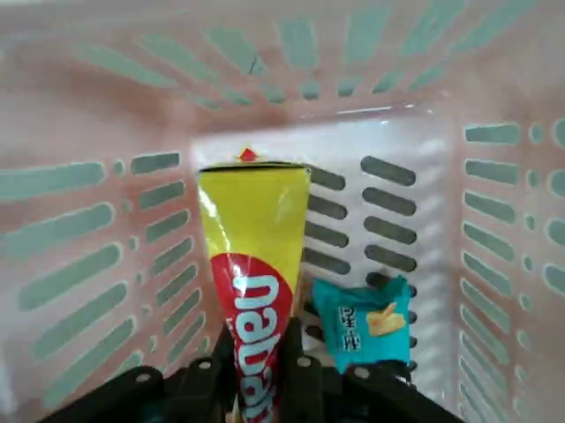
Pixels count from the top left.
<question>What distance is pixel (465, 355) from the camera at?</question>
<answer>0.198 m</answer>
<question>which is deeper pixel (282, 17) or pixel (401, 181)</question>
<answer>pixel (401, 181)</answer>
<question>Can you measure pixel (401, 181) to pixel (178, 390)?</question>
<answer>0.162 m</answer>
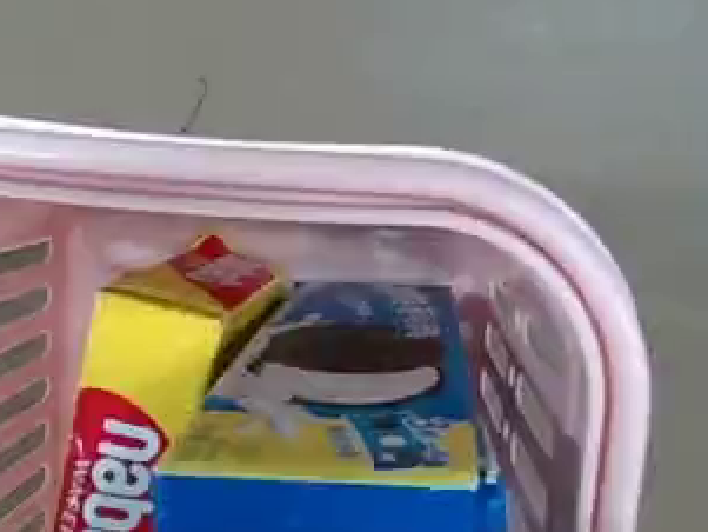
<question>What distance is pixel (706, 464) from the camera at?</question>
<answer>0.338 m</answer>
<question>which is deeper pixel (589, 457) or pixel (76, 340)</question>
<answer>pixel (76, 340)</answer>
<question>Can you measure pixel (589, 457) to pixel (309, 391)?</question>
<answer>0.065 m</answer>
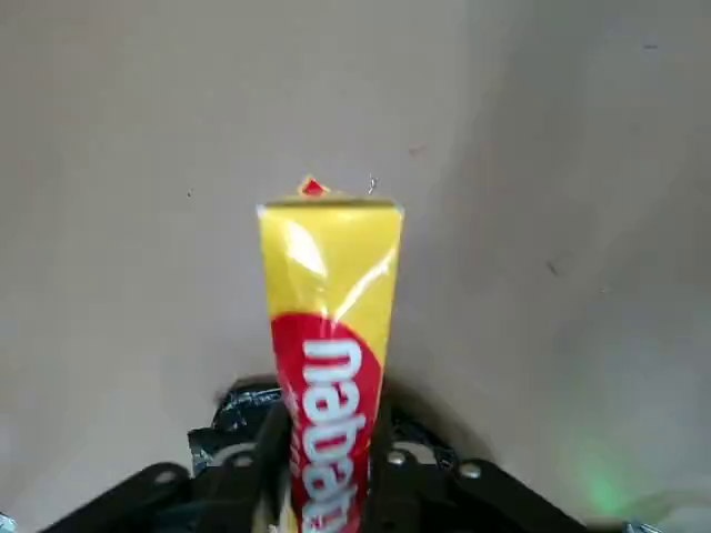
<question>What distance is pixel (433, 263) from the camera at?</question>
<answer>0.464 m</answer>
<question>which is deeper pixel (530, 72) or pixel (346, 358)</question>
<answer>pixel (530, 72)</answer>
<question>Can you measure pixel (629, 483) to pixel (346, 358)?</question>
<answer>0.634 m</answer>
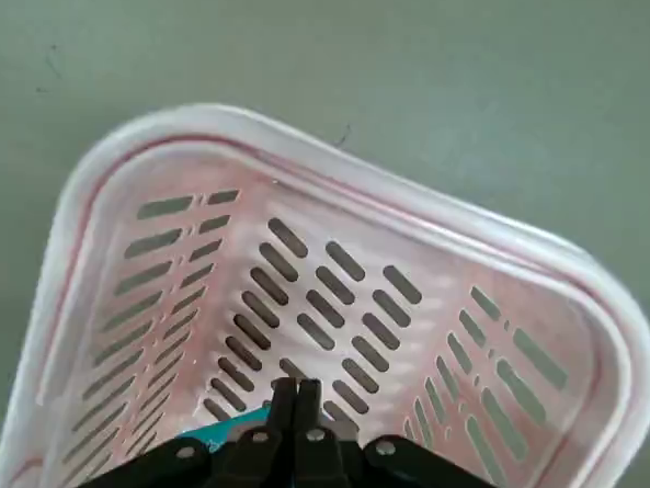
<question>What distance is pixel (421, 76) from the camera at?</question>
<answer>0.259 m</answer>
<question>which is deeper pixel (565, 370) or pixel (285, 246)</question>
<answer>pixel (285, 246)</answer>
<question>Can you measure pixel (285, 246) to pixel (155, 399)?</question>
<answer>0.129 m</answer>
